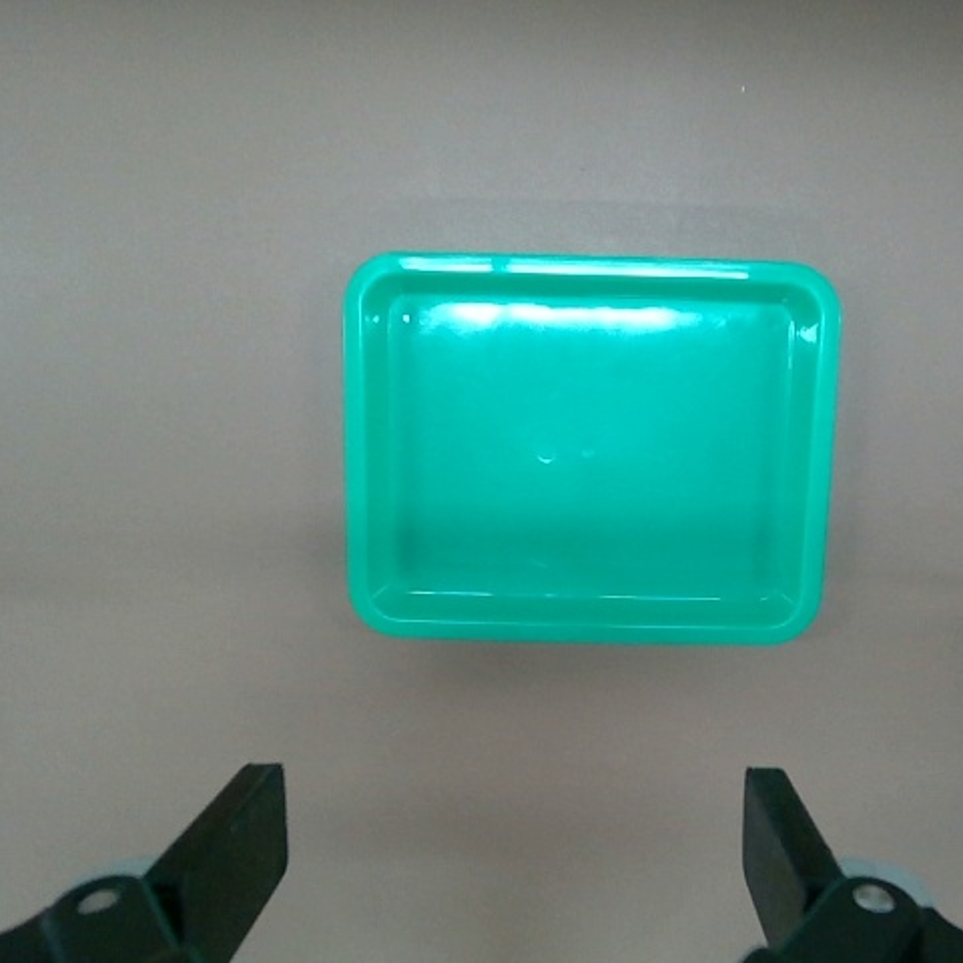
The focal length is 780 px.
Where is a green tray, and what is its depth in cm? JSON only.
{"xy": [588, 440], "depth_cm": 55.3}
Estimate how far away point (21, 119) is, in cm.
52.0
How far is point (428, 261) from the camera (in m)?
0.51
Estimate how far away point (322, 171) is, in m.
0.53
